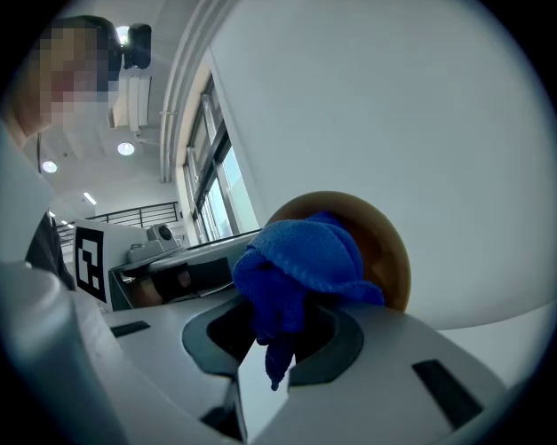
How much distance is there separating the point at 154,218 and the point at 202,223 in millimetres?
2504

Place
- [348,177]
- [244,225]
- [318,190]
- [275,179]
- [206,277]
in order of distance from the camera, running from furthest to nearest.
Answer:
[244,225] → [275,179] → [318,190] → [348,177] → [206,277]

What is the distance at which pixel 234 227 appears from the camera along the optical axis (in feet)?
5.423

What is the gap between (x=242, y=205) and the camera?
61.22 inches

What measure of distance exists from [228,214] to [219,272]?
170.1 centimetres

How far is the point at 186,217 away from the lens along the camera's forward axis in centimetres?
343.6

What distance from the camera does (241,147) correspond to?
79.0cm

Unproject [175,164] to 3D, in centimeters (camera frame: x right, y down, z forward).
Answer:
(-333.0, -186.9, 348.7)

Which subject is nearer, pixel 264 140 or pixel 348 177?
pixel 348 177

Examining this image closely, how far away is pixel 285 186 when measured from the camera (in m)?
0.617

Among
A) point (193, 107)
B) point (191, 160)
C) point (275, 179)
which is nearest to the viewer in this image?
point (275, 179)

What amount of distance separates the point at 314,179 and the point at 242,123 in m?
0.665

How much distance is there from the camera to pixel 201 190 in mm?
2318

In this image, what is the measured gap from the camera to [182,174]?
11.862 feet

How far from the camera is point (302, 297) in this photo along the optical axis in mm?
74

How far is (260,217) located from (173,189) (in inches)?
207.74

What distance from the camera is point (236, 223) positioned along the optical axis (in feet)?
5.410

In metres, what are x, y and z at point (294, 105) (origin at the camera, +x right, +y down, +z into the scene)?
(0.073, -0.521, 0.480)

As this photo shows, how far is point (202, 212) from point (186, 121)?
230.9cm

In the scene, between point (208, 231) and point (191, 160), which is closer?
point (208, 231)

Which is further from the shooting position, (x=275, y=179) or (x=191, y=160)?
(x=191, y=160)

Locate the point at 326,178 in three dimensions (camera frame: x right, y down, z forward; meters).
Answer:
(0.180, -0.166, 0.472)

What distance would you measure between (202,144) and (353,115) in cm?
333.4
